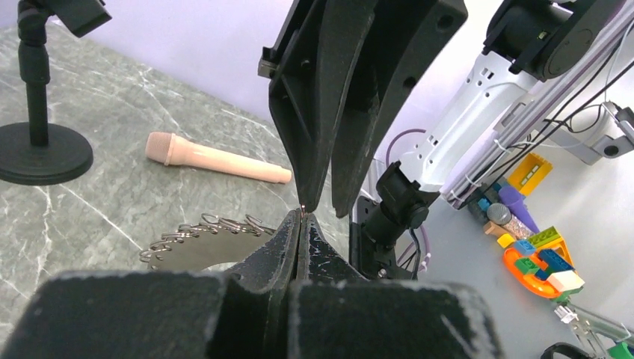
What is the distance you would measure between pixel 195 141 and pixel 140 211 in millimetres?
189

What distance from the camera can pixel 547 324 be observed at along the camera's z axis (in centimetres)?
61.8

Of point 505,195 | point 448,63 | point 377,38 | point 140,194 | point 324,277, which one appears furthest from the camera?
point 505,195

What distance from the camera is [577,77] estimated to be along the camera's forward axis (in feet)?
2.080

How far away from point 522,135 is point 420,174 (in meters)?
0.412

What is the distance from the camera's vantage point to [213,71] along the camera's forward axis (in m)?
0.728

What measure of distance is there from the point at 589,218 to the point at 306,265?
1.269m

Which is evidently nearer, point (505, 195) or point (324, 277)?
point (324, 277)

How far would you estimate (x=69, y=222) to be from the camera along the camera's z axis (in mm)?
362

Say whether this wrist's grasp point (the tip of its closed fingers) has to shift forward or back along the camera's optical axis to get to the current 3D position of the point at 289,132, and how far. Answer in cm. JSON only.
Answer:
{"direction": "forward", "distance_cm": 4.5}

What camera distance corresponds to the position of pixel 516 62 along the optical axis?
0.371 meters

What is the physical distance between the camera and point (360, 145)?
175 mm

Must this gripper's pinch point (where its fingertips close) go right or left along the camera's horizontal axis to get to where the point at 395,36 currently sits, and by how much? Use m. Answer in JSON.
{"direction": "right", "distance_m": 0.046}

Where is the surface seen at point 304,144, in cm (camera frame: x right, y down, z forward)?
(-0.7, -2.1, 18.3)

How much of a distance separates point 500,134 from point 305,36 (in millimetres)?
723

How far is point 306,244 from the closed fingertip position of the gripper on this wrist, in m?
0.048

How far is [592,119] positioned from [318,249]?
0.872 m

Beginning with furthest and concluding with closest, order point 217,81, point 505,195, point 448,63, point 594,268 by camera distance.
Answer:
point 594,268 → point 505,195 → point 217,81 → point 448,63

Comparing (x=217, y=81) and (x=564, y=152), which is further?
(x=564, y=152)

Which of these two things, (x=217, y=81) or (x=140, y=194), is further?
(x=217, y=81)

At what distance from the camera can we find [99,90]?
0.561 meters

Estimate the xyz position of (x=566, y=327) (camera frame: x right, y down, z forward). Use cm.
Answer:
(50.0, 29.1, 63.7)

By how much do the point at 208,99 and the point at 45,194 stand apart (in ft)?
1.272

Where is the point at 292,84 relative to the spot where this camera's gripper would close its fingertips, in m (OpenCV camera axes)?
(-0.007, -0.072, 0.033)

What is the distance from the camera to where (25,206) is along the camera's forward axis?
1.161 feet

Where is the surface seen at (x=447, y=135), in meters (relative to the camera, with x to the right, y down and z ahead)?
(0.179, -0.062, 0.440)

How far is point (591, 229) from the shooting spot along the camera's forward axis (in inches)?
40.66
